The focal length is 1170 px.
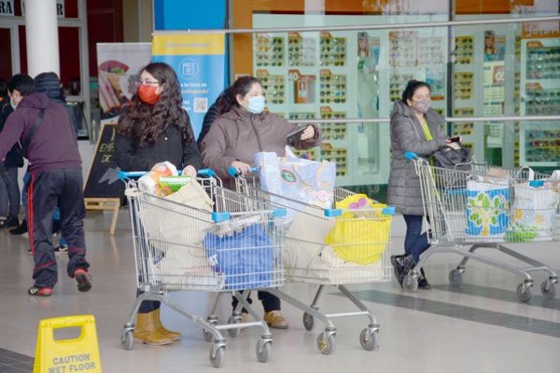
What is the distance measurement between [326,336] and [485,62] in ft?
22.5

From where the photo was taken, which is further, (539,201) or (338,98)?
(338,98)

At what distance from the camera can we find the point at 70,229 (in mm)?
9508

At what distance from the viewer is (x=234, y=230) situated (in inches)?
262

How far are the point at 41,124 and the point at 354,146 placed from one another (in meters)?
4.99

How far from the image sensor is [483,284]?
31.6ft

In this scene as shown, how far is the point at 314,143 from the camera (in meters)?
7.80

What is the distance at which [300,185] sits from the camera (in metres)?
7.16

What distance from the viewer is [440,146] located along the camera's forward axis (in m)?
9.30

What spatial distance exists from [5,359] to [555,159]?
784cm

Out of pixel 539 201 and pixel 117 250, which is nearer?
pixel 539 201

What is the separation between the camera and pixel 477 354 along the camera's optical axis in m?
6.91

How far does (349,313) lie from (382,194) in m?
6.39

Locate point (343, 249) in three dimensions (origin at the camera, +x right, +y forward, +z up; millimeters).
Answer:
(374, 6828, -368)

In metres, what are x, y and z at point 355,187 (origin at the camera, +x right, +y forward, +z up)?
(0.87, 13.54, -0.02)

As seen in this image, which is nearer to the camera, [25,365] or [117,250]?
[25,365]

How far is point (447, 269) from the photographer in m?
10.5

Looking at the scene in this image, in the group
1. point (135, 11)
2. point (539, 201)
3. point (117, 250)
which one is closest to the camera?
point (539, 201)

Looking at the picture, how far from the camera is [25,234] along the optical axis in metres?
13.7

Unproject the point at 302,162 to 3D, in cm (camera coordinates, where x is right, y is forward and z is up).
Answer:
(14, 726, 15)

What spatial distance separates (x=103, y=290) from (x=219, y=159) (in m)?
2.49

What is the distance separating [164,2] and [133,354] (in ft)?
23.2

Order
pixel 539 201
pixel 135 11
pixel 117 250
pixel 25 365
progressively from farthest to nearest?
1. pixel 135 11
2. pixel 117 250
3. pixel 539 201
4. pixel 25 365
